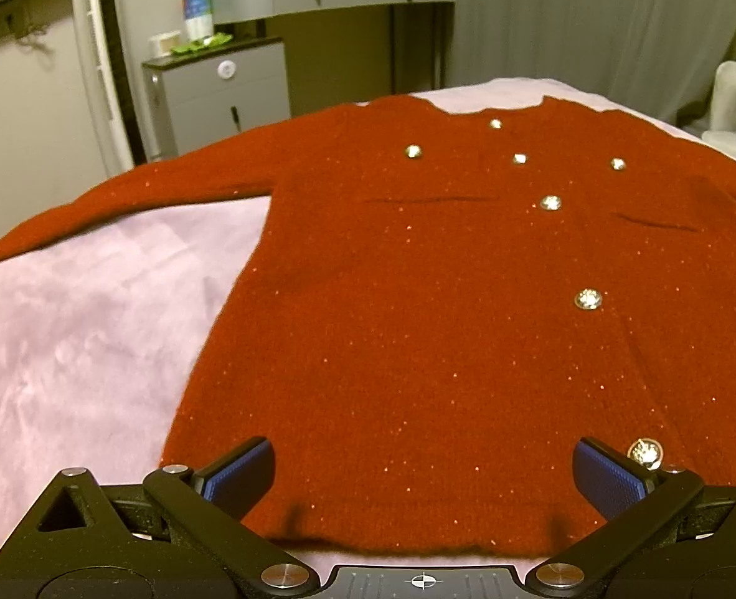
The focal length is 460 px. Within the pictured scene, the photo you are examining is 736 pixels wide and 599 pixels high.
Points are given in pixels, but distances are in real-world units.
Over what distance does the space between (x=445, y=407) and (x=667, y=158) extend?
0.44 metres

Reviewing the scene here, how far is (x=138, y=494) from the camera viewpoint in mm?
85

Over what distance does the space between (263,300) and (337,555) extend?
15.8 cm

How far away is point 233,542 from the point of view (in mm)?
68

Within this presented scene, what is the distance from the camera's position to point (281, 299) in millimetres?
280

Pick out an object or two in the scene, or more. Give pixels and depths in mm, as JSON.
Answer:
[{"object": "red cardigan", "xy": [452, 315], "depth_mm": 264}, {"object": "bed", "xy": [47, 340], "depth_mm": 282}]

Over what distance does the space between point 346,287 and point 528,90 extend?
1.999 ft

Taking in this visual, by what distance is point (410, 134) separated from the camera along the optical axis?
1.591 ft

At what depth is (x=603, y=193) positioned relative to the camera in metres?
0.38

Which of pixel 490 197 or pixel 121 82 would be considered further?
pixel 121 82

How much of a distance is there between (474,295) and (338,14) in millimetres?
1929

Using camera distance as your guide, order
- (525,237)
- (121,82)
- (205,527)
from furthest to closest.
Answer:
(121,82) > (525,237) > (205,527)

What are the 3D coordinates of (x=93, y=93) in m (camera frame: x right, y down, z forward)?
(-1.037, -0.765, 1.384)

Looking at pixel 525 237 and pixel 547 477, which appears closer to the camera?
pixel 547 477

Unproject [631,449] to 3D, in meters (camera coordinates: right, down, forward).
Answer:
(0.121, 0.069, 0.182)

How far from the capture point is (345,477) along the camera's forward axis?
7.54 inches

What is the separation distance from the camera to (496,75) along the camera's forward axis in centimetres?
160.8

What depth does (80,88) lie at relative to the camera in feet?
4.51
